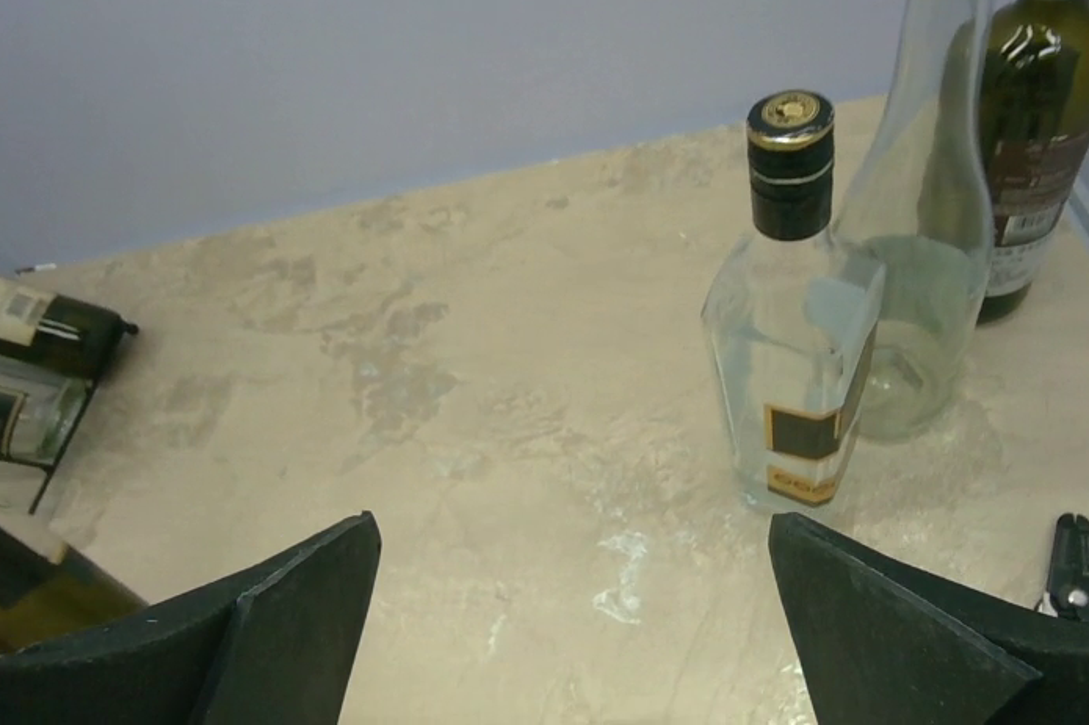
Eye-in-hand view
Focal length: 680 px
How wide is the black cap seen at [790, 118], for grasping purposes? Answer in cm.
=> 2.8 centimetres.
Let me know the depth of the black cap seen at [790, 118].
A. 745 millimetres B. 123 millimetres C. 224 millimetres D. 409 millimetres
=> C
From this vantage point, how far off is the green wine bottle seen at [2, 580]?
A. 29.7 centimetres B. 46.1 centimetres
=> A
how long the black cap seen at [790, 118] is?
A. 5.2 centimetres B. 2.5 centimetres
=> A
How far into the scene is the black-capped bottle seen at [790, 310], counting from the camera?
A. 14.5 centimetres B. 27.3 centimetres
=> B
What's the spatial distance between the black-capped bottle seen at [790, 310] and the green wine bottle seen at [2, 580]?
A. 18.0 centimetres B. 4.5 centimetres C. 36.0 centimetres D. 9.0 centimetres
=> C
